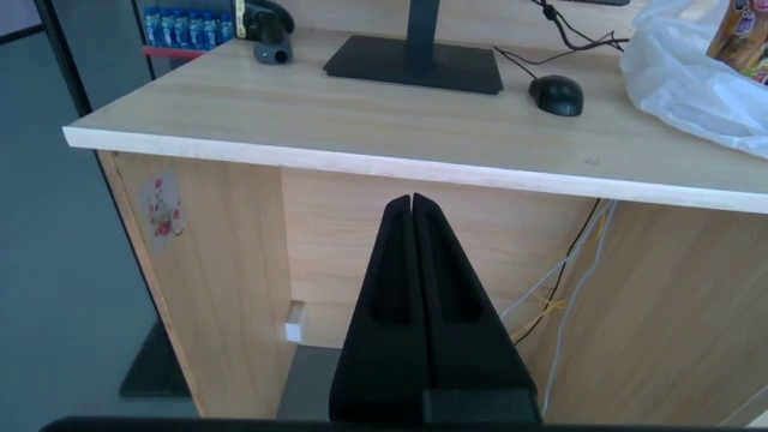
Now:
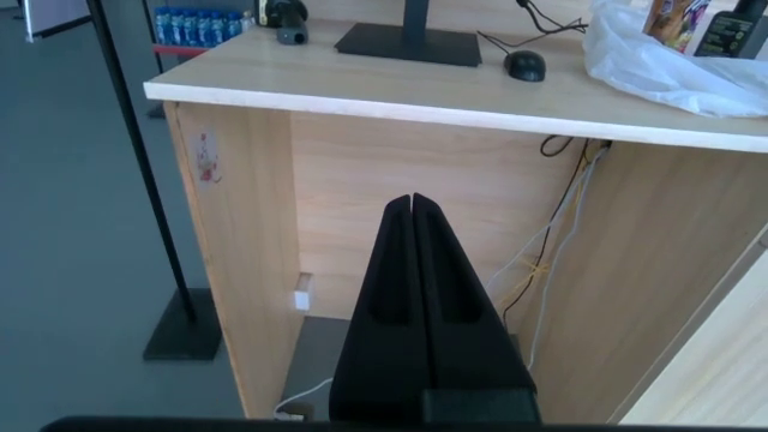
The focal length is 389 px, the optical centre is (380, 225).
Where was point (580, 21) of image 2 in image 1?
[612, 34]
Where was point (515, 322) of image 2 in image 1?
[526, 354]
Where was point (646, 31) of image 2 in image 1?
[712, 55]
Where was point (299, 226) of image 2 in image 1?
[290, 253]
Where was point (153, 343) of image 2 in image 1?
[129, 380]
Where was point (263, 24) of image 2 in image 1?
[241, 37]
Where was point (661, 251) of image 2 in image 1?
[709, 309]
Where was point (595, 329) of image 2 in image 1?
[621, 381]
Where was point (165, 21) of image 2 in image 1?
[154, 21]
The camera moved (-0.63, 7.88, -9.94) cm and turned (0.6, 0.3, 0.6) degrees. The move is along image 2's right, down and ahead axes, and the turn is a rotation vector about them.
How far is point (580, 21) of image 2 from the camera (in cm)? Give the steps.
Match in image 1: (612, 34)
Lens distortion: small
With the camera's turn undone = (612, 34) rotated by (-0.6, -0.3, -0.6) degrees = (606, 37)
Disparity in x = 606 - 580 = 26 px
Pixels from centre = 606 - 380 = 226 px
Depth = (focal length * move right - pixels from centre * move ahead) / disparity = (389 * (-0.63) - 226 * (-9.94)) / 26 = (-245.07 - (-2246.44)) / 26 = 2001.37 / 26 = 77.0 cm
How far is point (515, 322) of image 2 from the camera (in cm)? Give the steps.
Match in image 1: (526, 354)
Lens distortion: small
With the camera's turn undone = (526, 354) rotated by (-0.6, -0.3, -0.6) degrees = (526, 357)
Disparity in y = 357 - 322 = 35 px
Pixels from centre = 357 - 225 = 132 px
Depth = (focal length * move down - pixels from centre * move ahead) / disparity = (389 * 7.88 - 132 * (-9.94)) / 35 = (3065.32 - (-1312.08)) / 35 = 4377.4 / 35 = 125.1 cm
